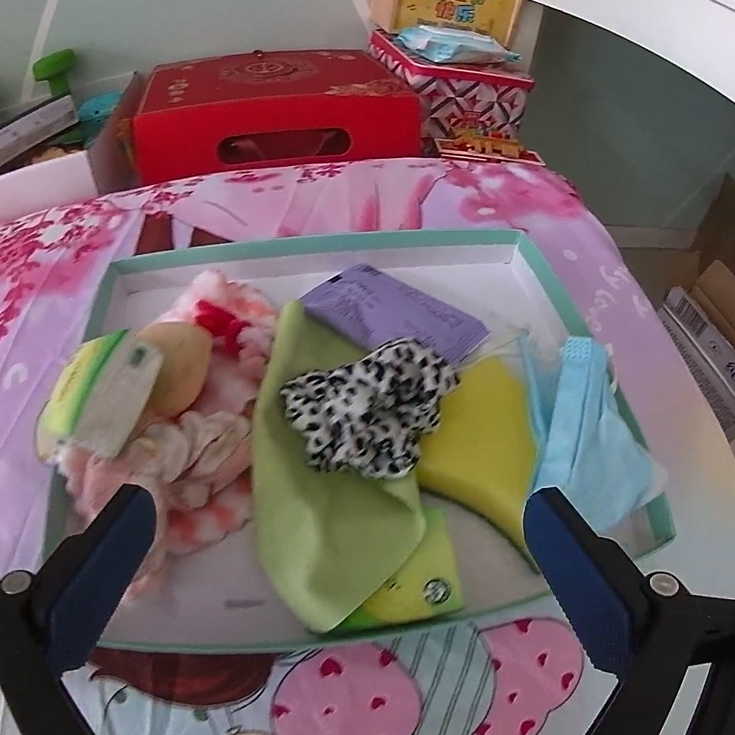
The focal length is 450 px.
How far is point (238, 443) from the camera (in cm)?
18.6
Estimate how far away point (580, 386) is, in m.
0.163
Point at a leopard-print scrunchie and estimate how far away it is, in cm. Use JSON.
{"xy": [370, 413], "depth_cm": 16.4}
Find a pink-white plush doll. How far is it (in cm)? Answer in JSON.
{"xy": [234, 379], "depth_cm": 21.4}
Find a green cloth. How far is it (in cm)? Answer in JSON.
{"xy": [320, 499], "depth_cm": 17.5}
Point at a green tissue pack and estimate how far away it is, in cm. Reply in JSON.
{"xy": [97, 391], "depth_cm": 14.3}
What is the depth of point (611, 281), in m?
0.314
